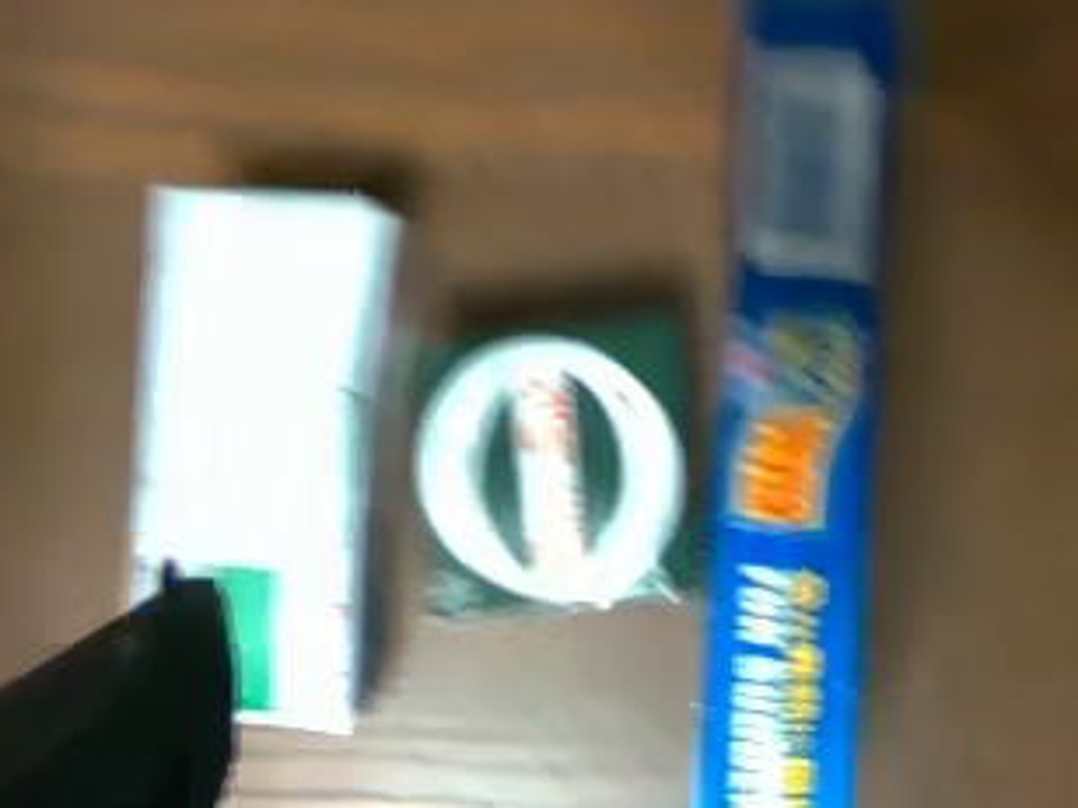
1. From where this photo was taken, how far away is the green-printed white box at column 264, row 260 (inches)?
Its depth is about 10.2 in.
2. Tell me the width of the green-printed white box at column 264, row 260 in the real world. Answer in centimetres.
It's about 5.2 cm across.
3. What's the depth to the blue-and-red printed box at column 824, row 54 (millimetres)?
The blue-and-red printed box at column 824, row 54 sits about 181 mm away.
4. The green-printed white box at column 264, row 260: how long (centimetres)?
That's around 11.8 cm.
